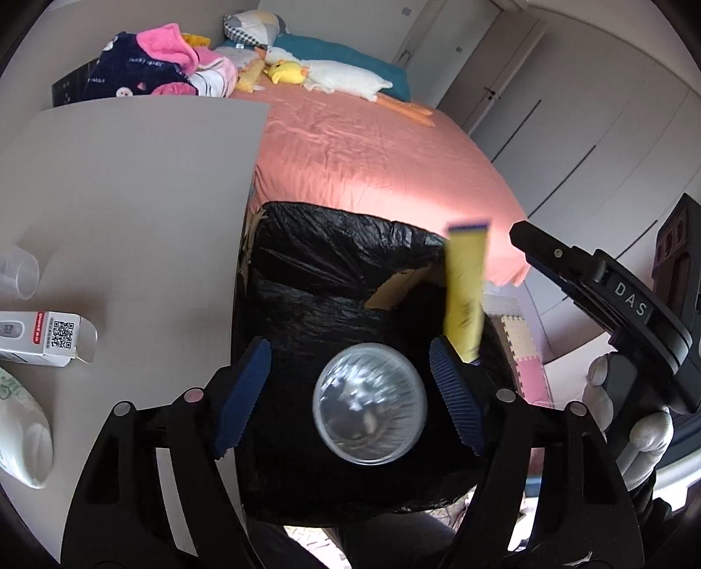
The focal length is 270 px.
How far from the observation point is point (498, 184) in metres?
1.322

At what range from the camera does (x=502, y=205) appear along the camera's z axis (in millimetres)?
1165

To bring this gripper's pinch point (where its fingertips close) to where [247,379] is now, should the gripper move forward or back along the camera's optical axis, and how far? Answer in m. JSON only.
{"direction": "back", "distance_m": 0.045}

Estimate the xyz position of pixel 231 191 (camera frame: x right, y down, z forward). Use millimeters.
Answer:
(-103, -75, 208)

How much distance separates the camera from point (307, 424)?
0.372 meters

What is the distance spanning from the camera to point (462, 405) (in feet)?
0.260

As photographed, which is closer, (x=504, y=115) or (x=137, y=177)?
(x=137, y=177)

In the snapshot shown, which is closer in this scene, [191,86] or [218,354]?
[218,354]

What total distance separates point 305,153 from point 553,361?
1882 millimetres

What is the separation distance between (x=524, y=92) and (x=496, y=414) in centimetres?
277.5

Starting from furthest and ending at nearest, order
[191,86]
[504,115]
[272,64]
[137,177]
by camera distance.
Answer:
[504,115], [272,64], [191,86], [137,177]

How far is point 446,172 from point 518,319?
3.630 ft

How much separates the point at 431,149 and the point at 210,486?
1415mm

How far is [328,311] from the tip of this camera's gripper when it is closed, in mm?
378

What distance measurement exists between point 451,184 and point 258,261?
0.945 metres

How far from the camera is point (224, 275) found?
16.6 cm

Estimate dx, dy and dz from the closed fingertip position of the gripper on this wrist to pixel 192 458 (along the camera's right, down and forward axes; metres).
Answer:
(-0.039, 0.009, -0.084)

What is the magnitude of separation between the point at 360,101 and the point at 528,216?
4.860 ft

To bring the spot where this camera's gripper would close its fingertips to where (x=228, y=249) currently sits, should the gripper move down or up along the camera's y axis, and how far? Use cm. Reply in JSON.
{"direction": "up", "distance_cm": 5.6}

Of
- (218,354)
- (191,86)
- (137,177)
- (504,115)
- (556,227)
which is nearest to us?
(218,354)

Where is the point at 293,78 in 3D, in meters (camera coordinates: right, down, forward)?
(-0.296, -1.020, 1.076)

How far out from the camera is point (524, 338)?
4.791ft

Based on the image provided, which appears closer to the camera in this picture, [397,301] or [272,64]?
[397,301]

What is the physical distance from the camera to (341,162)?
0.838m

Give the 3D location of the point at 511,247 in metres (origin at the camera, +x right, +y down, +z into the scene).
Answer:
(0.764, -0.147, 1.136)

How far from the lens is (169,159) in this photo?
0.199 meters

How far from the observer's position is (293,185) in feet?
2.538
